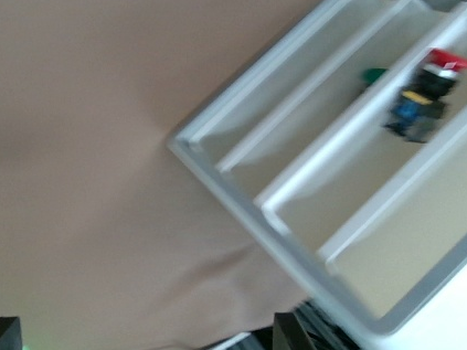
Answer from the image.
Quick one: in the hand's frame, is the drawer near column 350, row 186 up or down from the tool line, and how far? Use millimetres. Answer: 25 millimetres up
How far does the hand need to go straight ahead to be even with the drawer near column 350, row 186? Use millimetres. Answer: 200 millimetres
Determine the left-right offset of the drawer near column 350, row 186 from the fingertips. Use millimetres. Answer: 157 millimetres right
